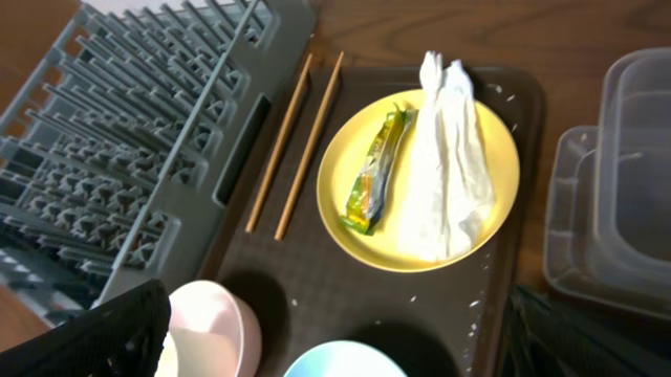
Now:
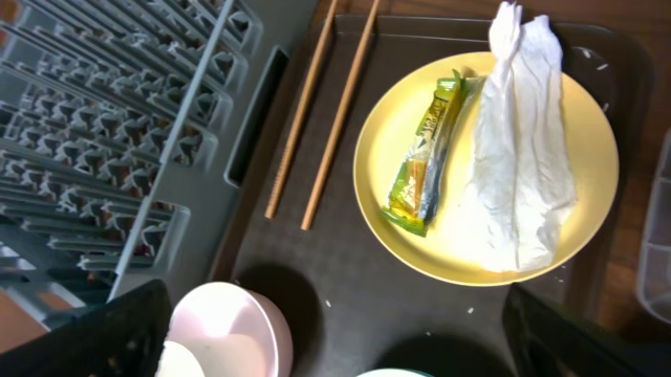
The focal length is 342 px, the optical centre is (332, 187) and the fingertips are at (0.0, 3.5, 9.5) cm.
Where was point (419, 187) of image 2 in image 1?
[369, 196]
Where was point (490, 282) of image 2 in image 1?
[425, 267]
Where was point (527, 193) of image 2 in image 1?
[455, 195]
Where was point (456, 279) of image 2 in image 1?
[398, 267]
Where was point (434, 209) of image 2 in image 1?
[381, 213]
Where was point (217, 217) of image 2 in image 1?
[204, 231]
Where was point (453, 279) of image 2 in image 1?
[396, 267]
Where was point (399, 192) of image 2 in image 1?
[355, 202]
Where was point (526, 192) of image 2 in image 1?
[454, 194]
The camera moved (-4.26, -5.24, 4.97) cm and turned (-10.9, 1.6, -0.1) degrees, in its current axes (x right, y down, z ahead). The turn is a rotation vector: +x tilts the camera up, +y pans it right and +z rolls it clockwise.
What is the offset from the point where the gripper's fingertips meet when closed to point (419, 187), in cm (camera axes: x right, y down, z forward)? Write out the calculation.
In image 1: (369, 196)
Lens distortion: small
With the camera's turn undone = (369, 196) rotated by (10.9, -1.6, 0.1) degrees = (360, 131)
Shift in x = 360 - 419 = -59 px
Pixels from centre = 360 - 332 = 28 px
Depth = (focal length * move right - pixels from centre * move ahead) / shift = (342 * (-4.26) - 28 * 4.97) / (-59) = (-1456.92 - 139.16) / (-59) = -1596.08 / (-59) = 27.1 cm
Right of the camera = (x - centre x) * depth / focal length = (419 - 332) * 27.1 / 342 = 6.9 cm
Down from the camera = (y - centre y) * depth / focal length = (187 - 187) * 27.1 / 342 = 0.0 cm
From the fingertips = (right, down, depth) - fingertips = (6.9, 0.0, 27.1) - (0.0, 3.5, 9.5) = (6.9, -3.5, 17.6) cm
Between the fingers? no
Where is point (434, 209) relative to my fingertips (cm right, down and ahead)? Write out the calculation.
In image 1: (381, 213)
Lens distortion: small
With the camera's turn undone = (381, 213) rotated by (10.9, -1.6, 0.1) degrees = (371, 148)
Shift in x = 371 - 434 = -63 px
Pixels from centre = 371 - 332 = 39 px
Depth = (focal length * move right - pixels from centre * move ahead) / shift = (342 * (-4.26) - 39 * 4.97) / (-63) = (-1456.92 - 193.83) / (-63) = -1650.75 / (-63) = 26.2 cm
Right of the camera = (x - centre x) * depth / focal length = (434 - 332) * 26.2 / 342 = 7.8 cm
Down from the camera = (y - centre y) * depth / focal length = (209 - 187) * 26.2 / 342 = 1.7 cm
From the fingertips = (right, down, depth) - fingertips = (7.8, 1.7, 26.2) - (0.0, 3.5, 9.5) = (7.8, -1.8, 16.7) cm
Between the fingers? no
